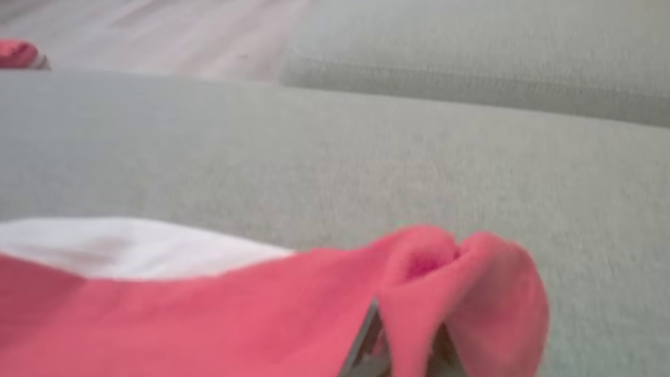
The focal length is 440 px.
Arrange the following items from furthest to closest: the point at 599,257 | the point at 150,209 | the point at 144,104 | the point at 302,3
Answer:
the point at 302,3, the point at 144,104, the point at 150,209, the point at 599,257

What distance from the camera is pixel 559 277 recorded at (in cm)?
17.4

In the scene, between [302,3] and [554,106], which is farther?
[302,3]

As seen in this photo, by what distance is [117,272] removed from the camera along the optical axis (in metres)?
0.169

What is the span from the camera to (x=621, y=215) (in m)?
0.206

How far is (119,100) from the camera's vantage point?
1.130ft

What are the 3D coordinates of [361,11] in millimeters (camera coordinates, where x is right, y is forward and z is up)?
(34, 562, 209)

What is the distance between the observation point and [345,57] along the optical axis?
503 millimetres

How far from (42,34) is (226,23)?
1.993ft

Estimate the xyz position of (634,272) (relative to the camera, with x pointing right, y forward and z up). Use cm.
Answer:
(13.3, 17.4, -3.6)

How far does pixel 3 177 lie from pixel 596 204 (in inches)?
12.66

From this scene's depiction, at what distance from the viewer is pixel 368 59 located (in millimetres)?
496

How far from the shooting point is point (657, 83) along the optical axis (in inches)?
16.51

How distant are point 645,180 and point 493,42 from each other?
0.287 meters

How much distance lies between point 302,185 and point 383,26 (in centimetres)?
34.7

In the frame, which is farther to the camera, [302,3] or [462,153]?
[302,3]

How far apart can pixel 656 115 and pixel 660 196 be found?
0.257 m

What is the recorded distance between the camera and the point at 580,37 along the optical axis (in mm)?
472

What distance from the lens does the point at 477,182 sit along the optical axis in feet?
0.765

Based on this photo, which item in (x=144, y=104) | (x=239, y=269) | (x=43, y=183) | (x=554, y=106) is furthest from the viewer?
(x=554, y=106)

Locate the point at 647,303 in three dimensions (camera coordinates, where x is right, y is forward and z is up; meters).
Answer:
(0.130, 0.161, -0.046)

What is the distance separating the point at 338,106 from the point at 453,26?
259mm

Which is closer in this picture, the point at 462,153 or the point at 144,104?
the point at 462,153
